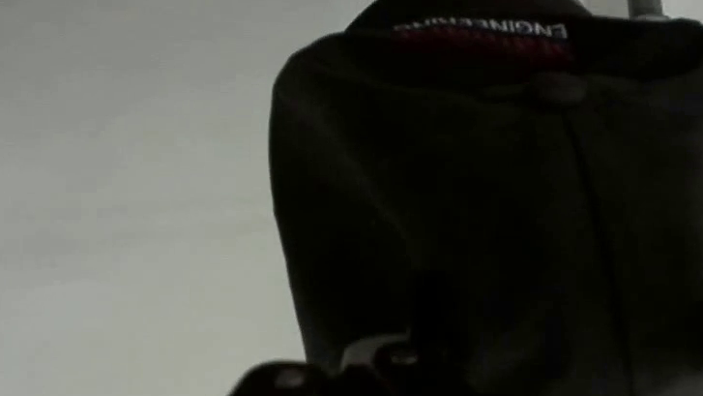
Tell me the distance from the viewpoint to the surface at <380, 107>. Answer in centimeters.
16.7
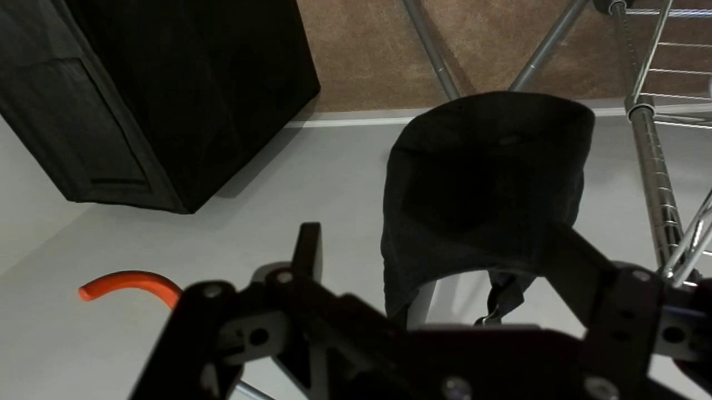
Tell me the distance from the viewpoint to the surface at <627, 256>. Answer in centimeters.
72.2
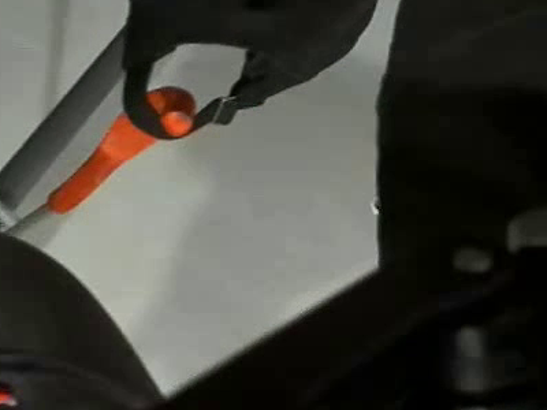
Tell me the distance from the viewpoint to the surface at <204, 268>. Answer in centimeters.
101.7
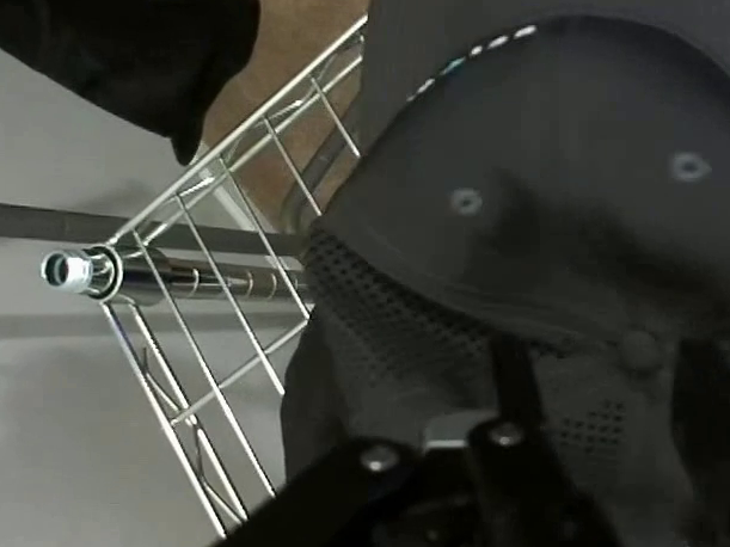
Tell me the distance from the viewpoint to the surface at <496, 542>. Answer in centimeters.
10.1
